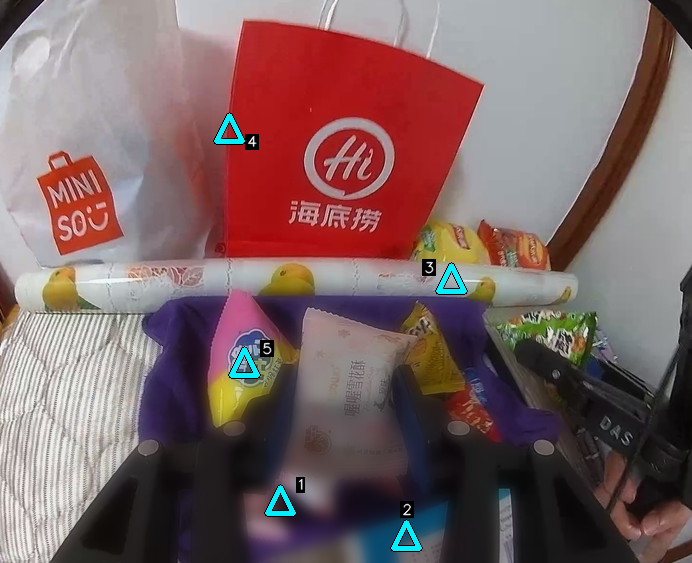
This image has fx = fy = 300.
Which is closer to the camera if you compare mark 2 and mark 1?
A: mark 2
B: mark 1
A

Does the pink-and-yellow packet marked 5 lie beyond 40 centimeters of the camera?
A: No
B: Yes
A

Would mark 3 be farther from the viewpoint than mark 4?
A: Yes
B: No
A

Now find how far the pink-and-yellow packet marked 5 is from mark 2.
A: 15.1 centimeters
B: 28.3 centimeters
A

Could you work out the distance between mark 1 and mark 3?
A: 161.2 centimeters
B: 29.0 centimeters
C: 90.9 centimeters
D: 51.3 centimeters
B

